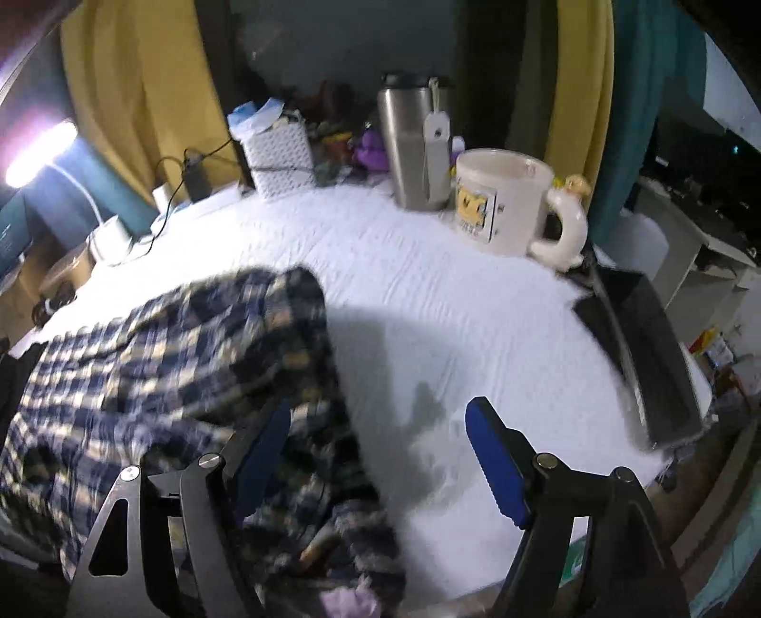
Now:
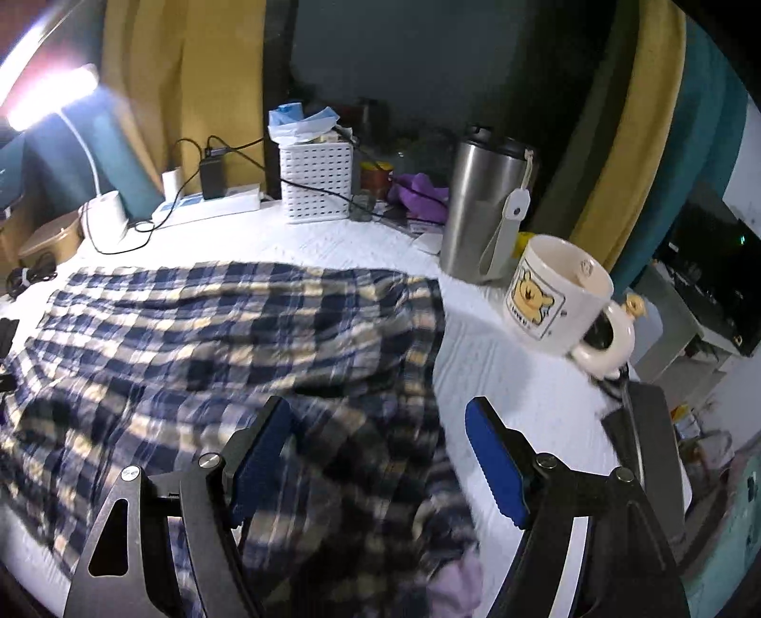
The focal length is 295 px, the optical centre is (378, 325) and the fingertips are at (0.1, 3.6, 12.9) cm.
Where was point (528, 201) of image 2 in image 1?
[447, 122]
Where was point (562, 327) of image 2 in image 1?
[508, 223]
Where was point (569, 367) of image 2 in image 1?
[531, 266]
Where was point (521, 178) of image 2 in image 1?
[432, 104]
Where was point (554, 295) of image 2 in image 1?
[486, 193]
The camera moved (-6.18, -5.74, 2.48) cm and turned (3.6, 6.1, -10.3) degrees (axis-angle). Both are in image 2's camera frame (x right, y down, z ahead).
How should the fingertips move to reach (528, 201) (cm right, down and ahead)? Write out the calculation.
Same point in image 1: (447, 122)
Lens distortion: significant, but it mostly cancels in the depth
Corrected for the turn = (447, 122) rotated by (-3.6, -6.1, 10.3) degrees = (444, 164)
Shift in x = 444 - 528 = -84 px
Pixels from centre = 444 - 378 = 66 px
Depth = (focal length × move right - pixels from centre × move ahead) / shift = (295 × (-6.18) - 66 × 2.48) / (-84) = (-1823.1 - 163.68) / (-84) = -1986.78 / (-84) = 23.7 cm
Right of the camera ≈ 14.4 cm
Down from the camera ≈ -11.8 cm
Offset = (right, down, depth) - fingertips = (14.4, -11.8, 23.7) - (0.1, 3.6, 12.9) = (14.3, -15.4, 10.8) cm
Is that point where the fingertips would close? no
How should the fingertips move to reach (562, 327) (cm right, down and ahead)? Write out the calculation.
Same point in image 1: (508, 223)
Lens distortion: too large to triangulate
Depth ≈ 22.4 cm
Right of the camera ≈ 16.4 cm
Down from the camera ≈ 0.2 cm
Offset = (right, down, depth) - fingertips = (16.4, 0.2, 22.4) - (0.1, 3.6, 12.9) = (16.3, -3.4, 9.5) cm
Is that point where the fingertips would close? no
